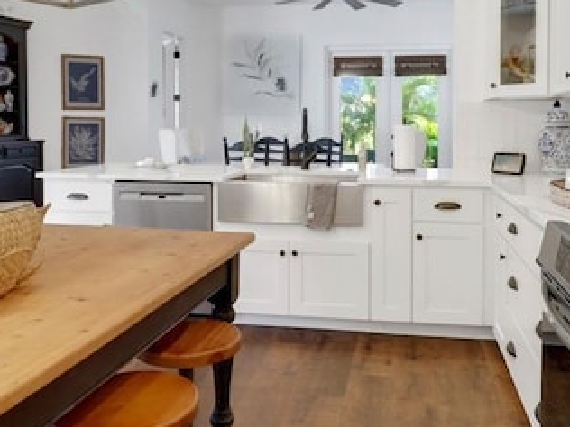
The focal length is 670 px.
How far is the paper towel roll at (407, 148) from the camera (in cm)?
382.8
